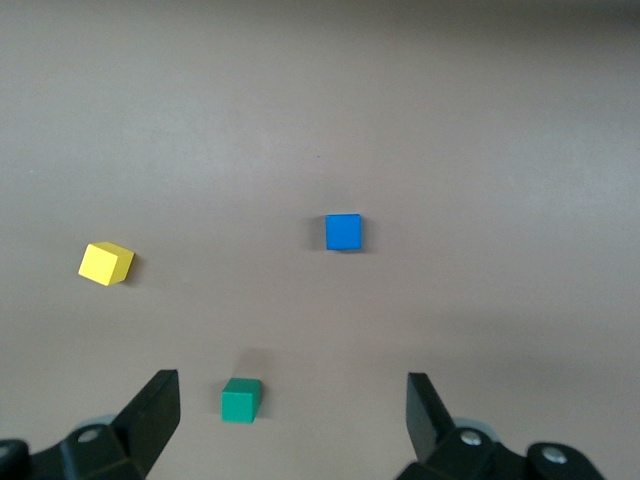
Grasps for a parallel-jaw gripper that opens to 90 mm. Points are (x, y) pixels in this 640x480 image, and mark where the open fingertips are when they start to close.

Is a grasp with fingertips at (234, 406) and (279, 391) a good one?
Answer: No

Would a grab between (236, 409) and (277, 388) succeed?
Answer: No

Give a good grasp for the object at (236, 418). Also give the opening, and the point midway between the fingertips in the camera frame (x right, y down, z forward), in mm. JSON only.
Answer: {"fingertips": [[228, 373], [257, 420]], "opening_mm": 89, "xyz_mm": [-126, 248, 613]}

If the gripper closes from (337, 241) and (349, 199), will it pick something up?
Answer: No

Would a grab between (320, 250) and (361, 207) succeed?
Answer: Yes

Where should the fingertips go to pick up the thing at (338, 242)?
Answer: [[320, 231], [366, 231]]

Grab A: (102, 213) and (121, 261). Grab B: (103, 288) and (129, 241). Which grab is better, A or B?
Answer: B

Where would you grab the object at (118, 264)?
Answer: [[99, 238], [119, 286]]

